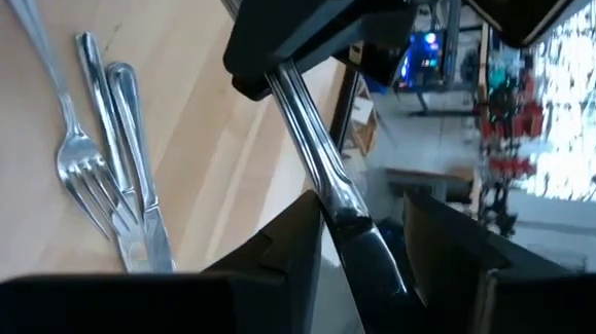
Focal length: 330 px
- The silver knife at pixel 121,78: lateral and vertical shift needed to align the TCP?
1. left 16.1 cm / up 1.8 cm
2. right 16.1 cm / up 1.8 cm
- 1
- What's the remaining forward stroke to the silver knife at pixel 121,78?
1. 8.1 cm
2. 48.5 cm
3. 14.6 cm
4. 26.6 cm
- 3
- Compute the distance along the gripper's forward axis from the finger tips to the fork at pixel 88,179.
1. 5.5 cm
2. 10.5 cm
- 2
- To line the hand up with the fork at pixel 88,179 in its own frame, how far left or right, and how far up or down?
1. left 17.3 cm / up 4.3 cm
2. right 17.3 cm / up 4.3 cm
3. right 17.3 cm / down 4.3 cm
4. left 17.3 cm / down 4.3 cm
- 4
